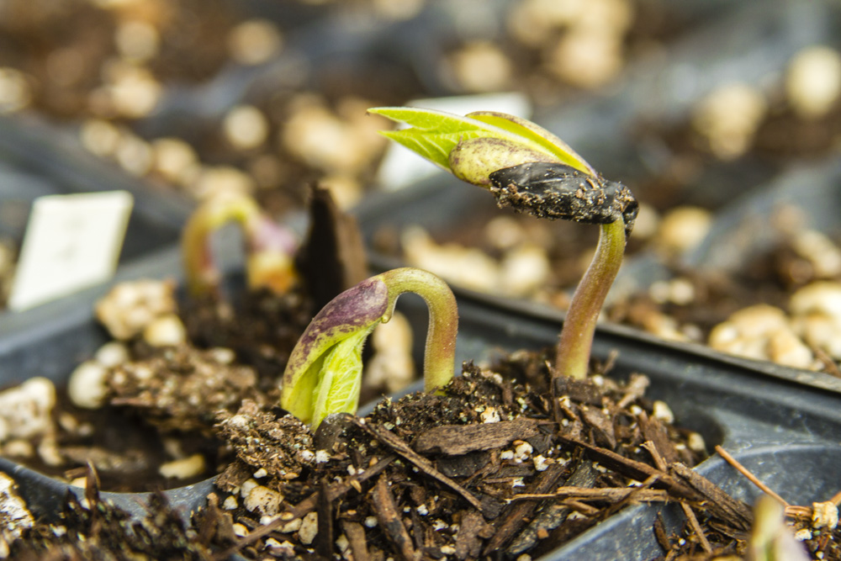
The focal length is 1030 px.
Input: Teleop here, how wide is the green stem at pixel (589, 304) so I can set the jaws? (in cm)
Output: 0.3 cm
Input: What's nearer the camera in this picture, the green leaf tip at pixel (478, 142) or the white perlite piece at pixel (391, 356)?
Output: It's the green leaf tip.
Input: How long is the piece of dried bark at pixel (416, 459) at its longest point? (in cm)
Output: 1.5 cm end to end.
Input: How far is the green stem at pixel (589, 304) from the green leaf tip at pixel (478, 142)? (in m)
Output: ~0.022 m
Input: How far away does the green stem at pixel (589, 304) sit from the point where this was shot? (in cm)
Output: Roughly 10.7 cm.
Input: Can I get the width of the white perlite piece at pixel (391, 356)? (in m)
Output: Looks like 0.005 m.
